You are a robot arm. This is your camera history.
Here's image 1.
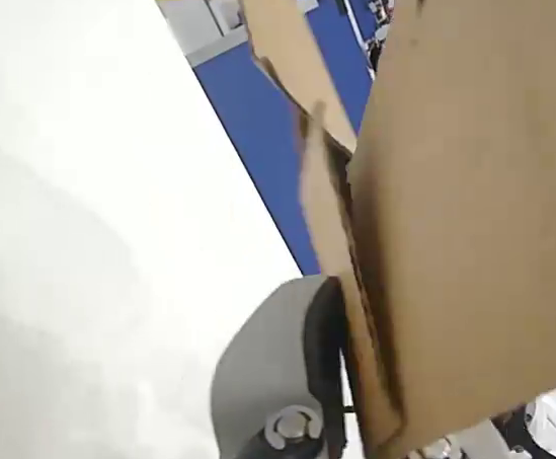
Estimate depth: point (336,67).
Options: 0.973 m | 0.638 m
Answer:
0.973 m
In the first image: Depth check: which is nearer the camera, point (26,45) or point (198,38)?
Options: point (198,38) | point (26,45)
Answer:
point (26,45)
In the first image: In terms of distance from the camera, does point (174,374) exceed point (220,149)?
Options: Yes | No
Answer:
No
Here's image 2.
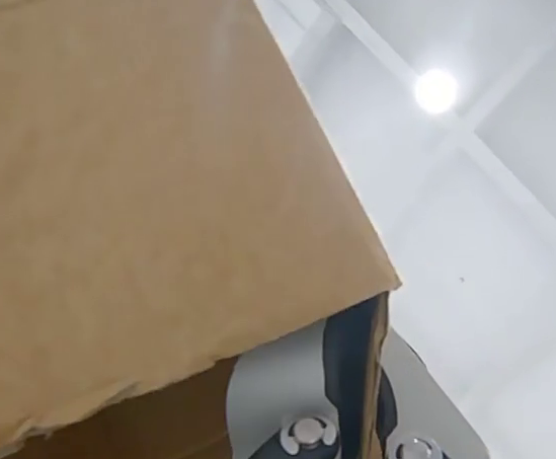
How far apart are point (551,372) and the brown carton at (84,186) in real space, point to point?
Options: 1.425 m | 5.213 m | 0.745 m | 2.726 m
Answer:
5.213 m
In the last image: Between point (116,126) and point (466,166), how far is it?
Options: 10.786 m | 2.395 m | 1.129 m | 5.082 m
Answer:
5.082 m
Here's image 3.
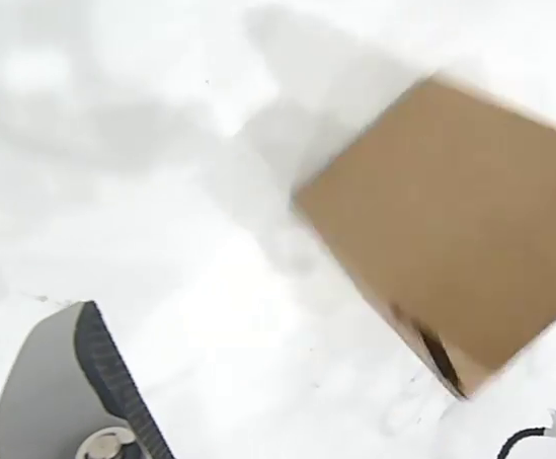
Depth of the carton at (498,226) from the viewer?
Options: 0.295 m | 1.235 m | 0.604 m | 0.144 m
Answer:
0.144 m
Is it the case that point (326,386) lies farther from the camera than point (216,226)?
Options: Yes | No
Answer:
Yes
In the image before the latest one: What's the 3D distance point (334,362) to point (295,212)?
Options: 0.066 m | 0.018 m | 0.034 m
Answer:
0.034 m
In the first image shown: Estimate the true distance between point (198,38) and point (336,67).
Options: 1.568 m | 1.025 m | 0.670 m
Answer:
1.568 m
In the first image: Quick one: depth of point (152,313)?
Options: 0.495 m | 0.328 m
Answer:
0.328 m
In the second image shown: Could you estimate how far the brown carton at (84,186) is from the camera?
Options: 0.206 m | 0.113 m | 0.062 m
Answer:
0.113 m
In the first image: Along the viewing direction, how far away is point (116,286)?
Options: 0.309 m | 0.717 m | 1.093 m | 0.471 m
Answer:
0.309 m
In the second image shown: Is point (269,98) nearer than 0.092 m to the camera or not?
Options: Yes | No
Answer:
No
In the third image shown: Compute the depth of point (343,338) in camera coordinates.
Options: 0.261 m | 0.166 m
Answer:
0.261 m
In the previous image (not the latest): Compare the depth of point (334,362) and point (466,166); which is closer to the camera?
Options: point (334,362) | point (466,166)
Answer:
point (334,362)
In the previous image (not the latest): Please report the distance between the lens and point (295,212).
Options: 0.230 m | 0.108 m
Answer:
0.108 m
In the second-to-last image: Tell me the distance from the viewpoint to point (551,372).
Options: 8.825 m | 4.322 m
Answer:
4.322 m
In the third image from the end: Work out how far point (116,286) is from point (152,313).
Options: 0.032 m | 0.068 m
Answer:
0.032 m
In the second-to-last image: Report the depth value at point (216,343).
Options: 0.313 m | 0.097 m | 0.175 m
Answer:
0.097 m
